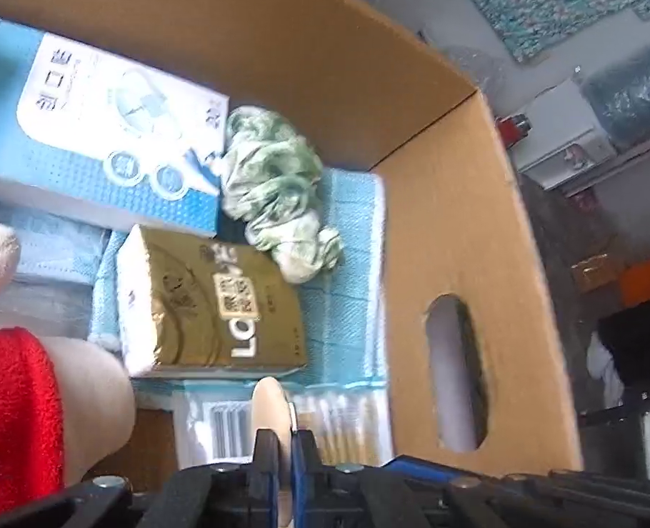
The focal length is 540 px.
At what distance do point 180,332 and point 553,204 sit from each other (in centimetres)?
208.3

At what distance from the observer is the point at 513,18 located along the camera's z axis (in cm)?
150.9

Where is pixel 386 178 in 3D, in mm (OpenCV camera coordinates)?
(33, -46, 284)

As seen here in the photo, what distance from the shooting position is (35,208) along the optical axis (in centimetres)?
16.7

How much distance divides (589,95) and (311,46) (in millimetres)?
1866

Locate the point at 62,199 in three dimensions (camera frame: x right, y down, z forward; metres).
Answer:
(-0.088, -0.023, 0.164)

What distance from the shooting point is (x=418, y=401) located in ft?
0.800

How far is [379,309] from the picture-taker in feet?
0.850

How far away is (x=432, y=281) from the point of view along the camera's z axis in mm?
257

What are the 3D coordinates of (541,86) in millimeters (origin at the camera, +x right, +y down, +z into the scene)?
(806, -665, 1795)

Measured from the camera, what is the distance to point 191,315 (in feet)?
0.506

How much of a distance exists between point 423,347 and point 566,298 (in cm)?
168.7

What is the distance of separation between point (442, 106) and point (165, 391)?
181mm

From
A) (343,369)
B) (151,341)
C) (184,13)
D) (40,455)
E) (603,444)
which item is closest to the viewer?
(40,455)

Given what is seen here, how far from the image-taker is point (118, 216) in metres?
0.176

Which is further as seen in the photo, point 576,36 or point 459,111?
point 576,36

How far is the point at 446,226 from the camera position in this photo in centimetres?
25.7

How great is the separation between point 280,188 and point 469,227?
0.097 m

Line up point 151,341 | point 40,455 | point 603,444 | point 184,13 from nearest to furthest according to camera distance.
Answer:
point 40,455, point 151,341, point 184,13, point 603,444

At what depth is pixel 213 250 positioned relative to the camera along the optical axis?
177 millimetres

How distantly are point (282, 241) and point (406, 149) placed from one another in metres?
0.106

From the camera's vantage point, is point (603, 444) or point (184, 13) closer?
point (184, 13)

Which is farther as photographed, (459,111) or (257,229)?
(459,111)
